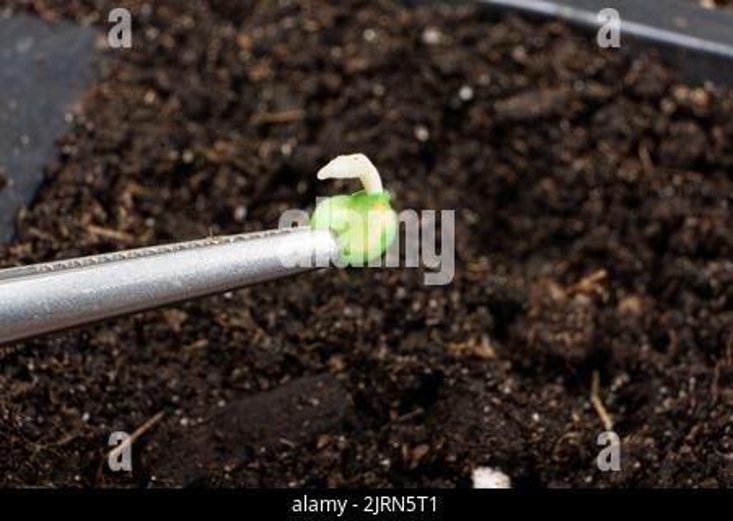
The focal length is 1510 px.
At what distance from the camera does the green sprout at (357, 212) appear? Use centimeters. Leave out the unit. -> 16
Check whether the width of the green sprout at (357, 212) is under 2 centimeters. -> Yes.
